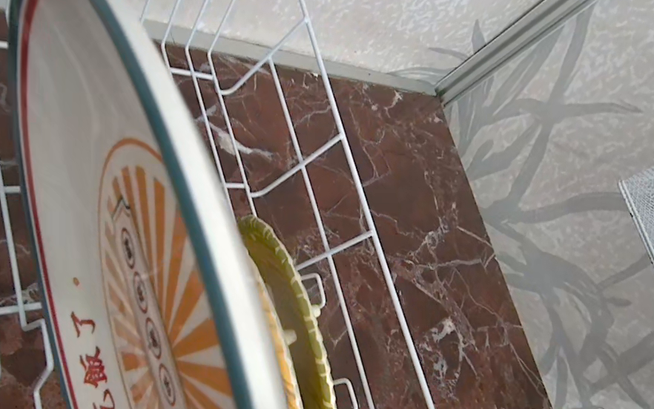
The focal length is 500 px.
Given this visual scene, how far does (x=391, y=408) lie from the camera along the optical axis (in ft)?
1.686

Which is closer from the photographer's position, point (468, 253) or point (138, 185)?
point (138, 185)

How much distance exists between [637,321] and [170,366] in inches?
29.94

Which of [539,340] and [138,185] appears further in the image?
[539,340]

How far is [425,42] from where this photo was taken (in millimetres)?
780

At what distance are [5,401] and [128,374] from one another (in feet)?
0.696

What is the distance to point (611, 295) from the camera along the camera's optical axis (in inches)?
29.01

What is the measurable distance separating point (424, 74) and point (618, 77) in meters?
0.275

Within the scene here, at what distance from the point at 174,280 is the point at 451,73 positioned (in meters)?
0.831

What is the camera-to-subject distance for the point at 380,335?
21.39 inches

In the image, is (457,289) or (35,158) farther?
(457,289)

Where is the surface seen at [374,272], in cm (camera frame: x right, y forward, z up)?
(5.4, 57.9, -7.7)

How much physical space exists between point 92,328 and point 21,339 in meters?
0.197

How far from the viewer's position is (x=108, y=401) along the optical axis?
0.553 ft

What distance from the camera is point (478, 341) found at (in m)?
0.661

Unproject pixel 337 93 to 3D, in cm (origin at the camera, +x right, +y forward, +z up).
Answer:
(1.2, 66.7, 13.1)

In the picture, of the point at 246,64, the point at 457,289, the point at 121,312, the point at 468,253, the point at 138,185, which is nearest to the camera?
the point at 138,185

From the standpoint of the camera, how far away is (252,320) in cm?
6.2

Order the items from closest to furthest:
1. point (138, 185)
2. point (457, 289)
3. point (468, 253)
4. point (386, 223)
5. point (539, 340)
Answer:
point (138, 185) → point (386, 223) → point (457, 289) → point (468, 253) → point (539, 340)

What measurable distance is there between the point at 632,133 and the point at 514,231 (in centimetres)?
20.8

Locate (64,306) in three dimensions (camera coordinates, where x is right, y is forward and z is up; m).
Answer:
(-0.101, 0.183, -0.037)

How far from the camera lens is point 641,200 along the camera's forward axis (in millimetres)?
604

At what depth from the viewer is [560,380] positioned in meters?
0.782
